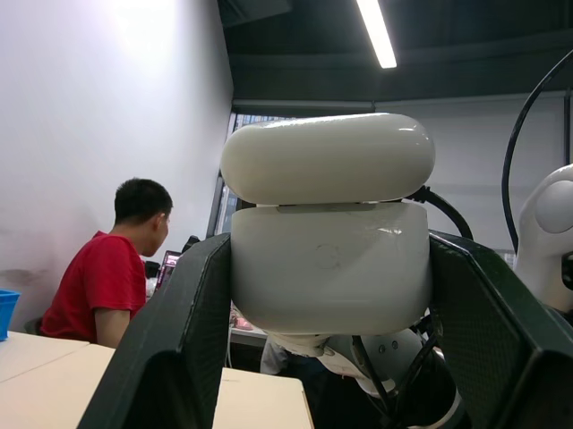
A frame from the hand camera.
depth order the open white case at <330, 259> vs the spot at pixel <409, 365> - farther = spot at pixel <409, 365>
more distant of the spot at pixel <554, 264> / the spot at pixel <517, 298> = spot at pixel <554, 264>
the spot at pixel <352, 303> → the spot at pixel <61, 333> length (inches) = 41
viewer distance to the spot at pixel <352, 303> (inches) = 3
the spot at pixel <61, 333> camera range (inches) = 35
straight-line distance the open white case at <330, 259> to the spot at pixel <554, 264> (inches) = 11
